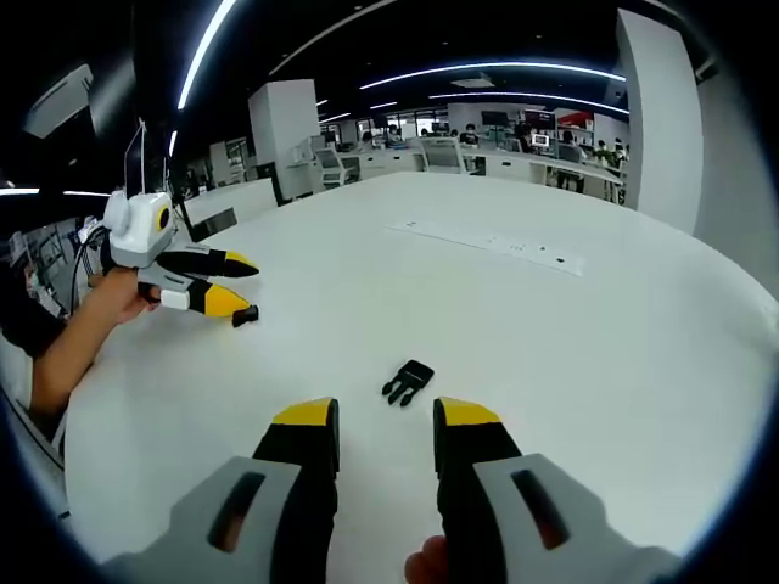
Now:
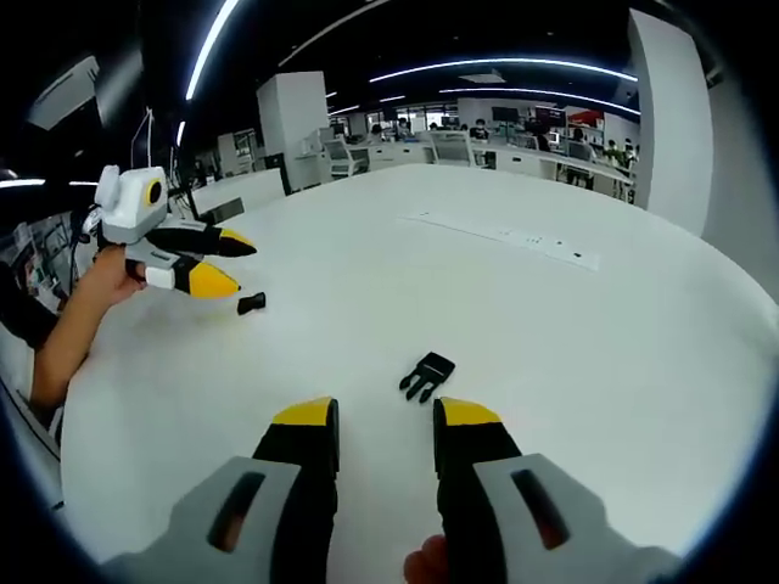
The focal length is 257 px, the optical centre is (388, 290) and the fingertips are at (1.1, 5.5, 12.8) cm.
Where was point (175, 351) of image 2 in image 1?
[177, 361]
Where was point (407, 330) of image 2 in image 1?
[393, 338]
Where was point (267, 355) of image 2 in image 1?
[262, 364]
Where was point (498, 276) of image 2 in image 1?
[481, 284]
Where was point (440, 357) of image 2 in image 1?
[419, 364]
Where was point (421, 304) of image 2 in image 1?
[406, 314]
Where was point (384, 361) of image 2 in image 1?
[372, 367]
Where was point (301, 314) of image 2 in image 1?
[293, 323]
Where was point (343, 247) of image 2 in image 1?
[333, 259]
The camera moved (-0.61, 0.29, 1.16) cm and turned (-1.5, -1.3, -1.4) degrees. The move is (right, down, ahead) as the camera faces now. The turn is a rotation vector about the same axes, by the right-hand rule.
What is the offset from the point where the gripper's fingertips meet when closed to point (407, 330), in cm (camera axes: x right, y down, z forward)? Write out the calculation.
In image 1: (393, 338)
Lens distortion: small
With the camera's turn undone = (393, 338) rotated by (1.5, 1.3, 1.4) degrees = (398, 331)
Disparity in x = 398 − 407 = -9 px, too small to triangulate
Depth by eye ≈ 18.2 cm
Right of the camera = (x − centre x) × depth ÷ focal length = (407 − 388) × 18.2 ÷ 257 = 1.3 cm
Down from the camera = (y − centre y) × depth ÷ focal length = (330 − 290) × 18.2 ÷ 257 = 2.8 cm
Offset = (right, down, depth) − fingertips = (1.3, 2.8, 18.2) − (1.1, 5.5, 12.8) = (0.2, -2.7, 5.4) cm
Between the fingers? no
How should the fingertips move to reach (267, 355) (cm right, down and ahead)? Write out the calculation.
In image 1: (262, 364)
Lens distortion: too large to triangulate
Depth by eye ≈ 16.9 cm
Right of the camera ≈ -8.9 cm
Down from the camera ≈ 4.8 cm
Offset = (right, down, depth) − fingertips = (-8.9, 4.8, 16.9) − (1.1, 5.5, 12.8) = (-10.0, -0.7, 4.1) cm
Between the fingers? no
